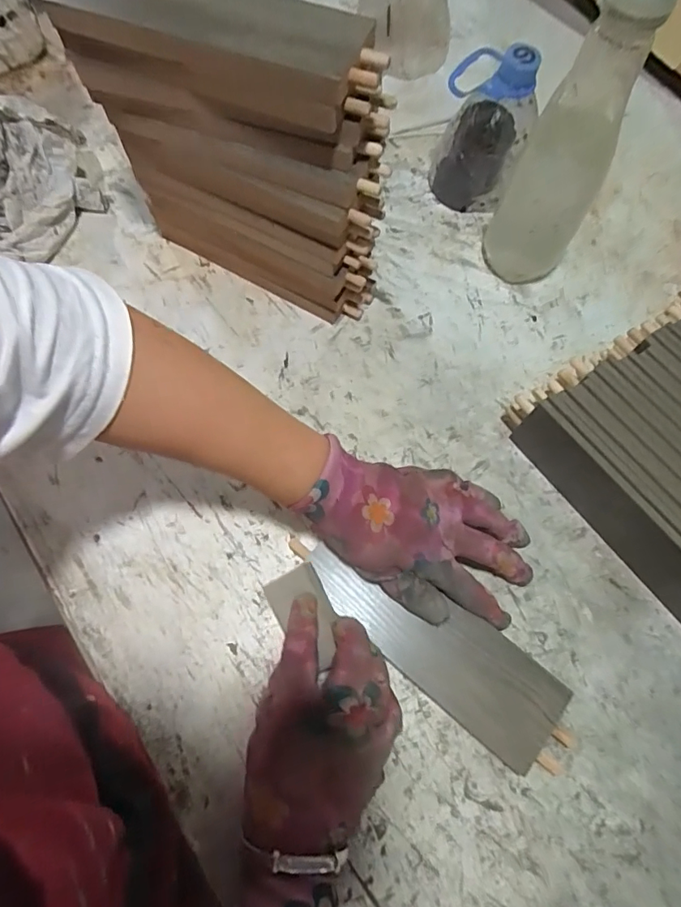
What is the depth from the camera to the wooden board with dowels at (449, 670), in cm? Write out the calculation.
Opposite edges: (292, 539), (561, 774)
Actual size across the view ≈ 26.1 cm
Size in the image = √((561 - 292)² + (774 - 539)²) = 357 px
Focal length ≈ 480 px
Depth = focal length × actual size / size in the image = 480 × 26.1 / 357 = 35.1 cm
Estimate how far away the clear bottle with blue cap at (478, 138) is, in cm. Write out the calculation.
Opposite edges: (513, 43), (478, 212)
Actual size across the view ≈ 16.2 cm
Size in the image = √((513 - 478)² + (212 - 43)²) = 173 px
Depth = focal length × actual size / size in the image = 480 × 16.2 / 173 = 44.9 cm
